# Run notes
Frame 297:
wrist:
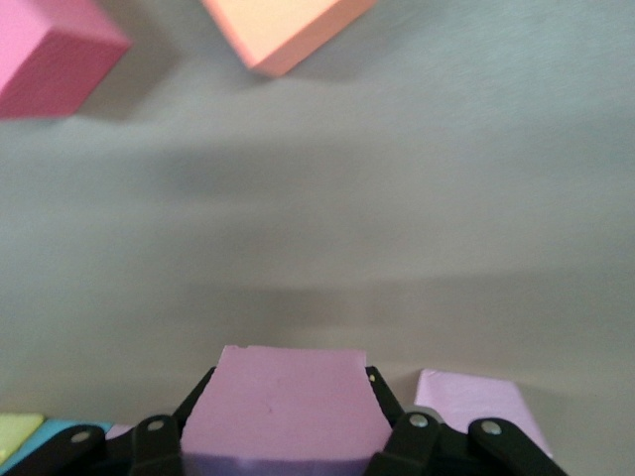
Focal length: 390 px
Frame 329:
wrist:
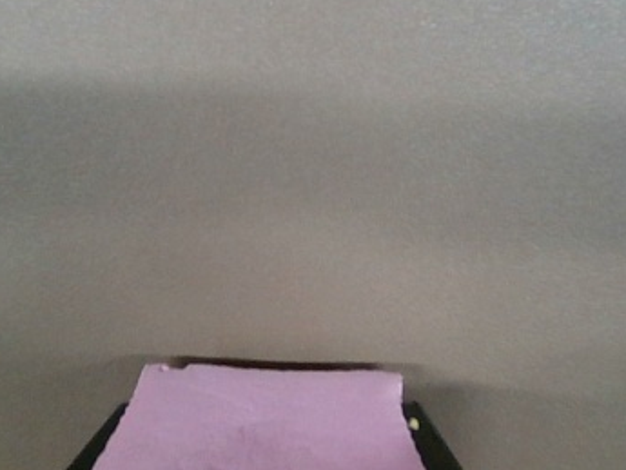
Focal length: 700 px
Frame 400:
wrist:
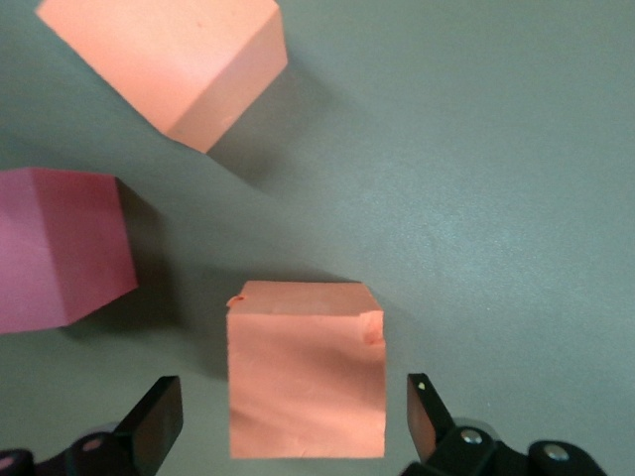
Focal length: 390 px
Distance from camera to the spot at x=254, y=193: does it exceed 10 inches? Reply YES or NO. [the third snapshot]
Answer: NO
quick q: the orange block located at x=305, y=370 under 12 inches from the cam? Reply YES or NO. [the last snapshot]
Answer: YES
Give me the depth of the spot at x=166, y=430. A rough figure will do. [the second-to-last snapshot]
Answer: Close to 6 inches.
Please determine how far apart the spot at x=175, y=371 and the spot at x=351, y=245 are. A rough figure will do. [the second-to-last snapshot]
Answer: approx 2 inches
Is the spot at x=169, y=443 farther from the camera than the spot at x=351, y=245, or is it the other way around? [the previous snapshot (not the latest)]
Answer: The spot at x=351, y=245.
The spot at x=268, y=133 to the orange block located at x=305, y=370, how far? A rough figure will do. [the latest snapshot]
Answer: The distance is about 5 inches.
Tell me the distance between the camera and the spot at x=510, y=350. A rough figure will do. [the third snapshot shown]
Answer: Maybe 8 inches.
